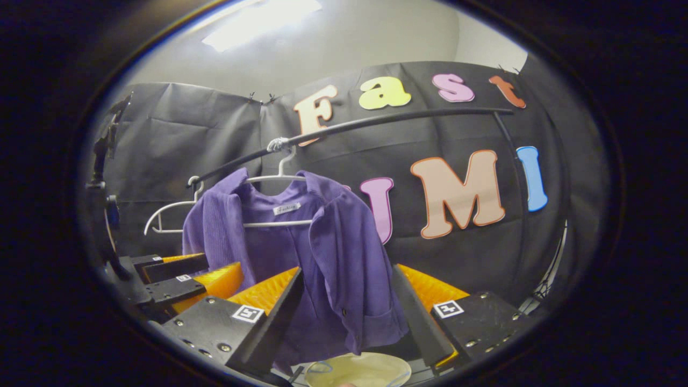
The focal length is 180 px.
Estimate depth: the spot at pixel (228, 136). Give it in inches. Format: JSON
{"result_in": 26.1}
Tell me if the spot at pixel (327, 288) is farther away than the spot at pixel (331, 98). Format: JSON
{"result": false}
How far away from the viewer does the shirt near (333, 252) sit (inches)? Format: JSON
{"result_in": 11.3}
